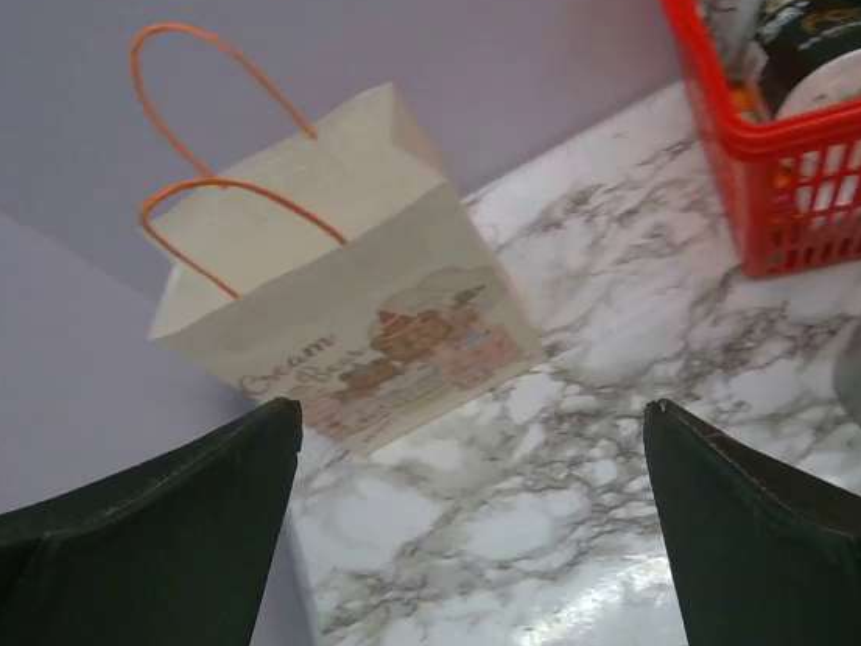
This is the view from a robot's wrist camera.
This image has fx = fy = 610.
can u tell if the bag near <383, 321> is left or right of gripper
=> left
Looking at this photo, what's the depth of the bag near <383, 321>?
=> approx. 0.440 m
